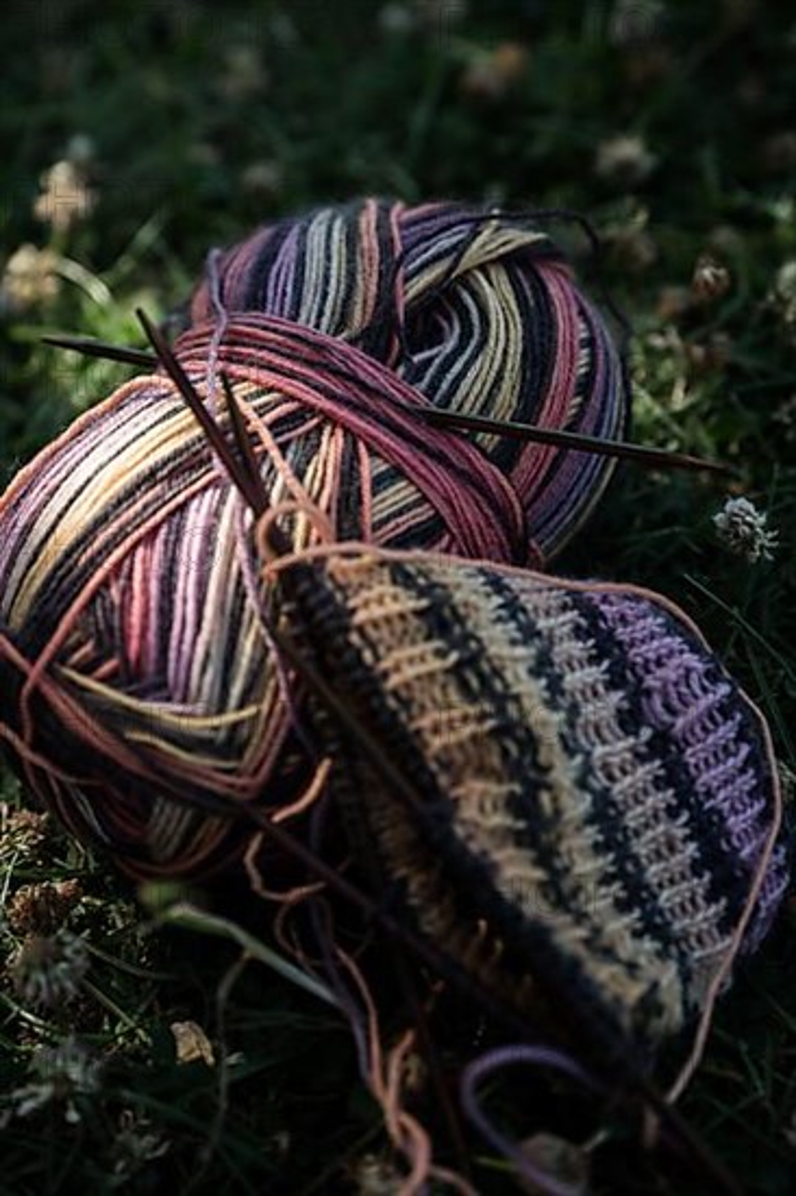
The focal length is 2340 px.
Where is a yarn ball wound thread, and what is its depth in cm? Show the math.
Position in the image: (453, 329)
Opposite edges: (279, 220), (623, 433)
Span in the image = √((623 - 279)² + (433 - 220)²) = 405 px
Physical span ≈ 10.2 cm
Distance = focal length · physical span / span in the image = 2340 · 10.2 / 405 = 58.9 cm
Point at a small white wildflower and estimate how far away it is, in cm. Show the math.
Position in the image: (64, 196)
Opposite edges: (55, 231), (72, 162)
Span in the image = √((72 - 55)² + (231 - 162)²) = 71 px
Physical span ≈ 2.3 cm
Distance = focal length · physical span / span in the image = 2340 · 2.3 / 71 = 75.8 cm
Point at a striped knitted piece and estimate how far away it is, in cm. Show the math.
Position in the image: (546, 777)
Opposite edges: (338, 555), (716, 968)
Span in the image = √((716 - 338)² + (968 - 555)²) = 560 px
Physical span ≈ 12.3 cm
Distance = focal length · physical span / span in the image = 2340 · 12.3 / 560 = 51.4 cm
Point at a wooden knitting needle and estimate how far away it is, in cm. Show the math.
Position in the image: (459, 420)
Opposite edges: (48, 342), (727, 472)
Span in the image = √((727 - 48)² + (472 - 342)²) = 691 px
Physical span ≈ 16.9 cm
Distance = focal length · physical span / span in the image = 2340 · 16.9 / 691 = 57.2 cm
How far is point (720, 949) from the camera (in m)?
0.526
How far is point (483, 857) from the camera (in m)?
0.502
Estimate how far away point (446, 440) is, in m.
0.562
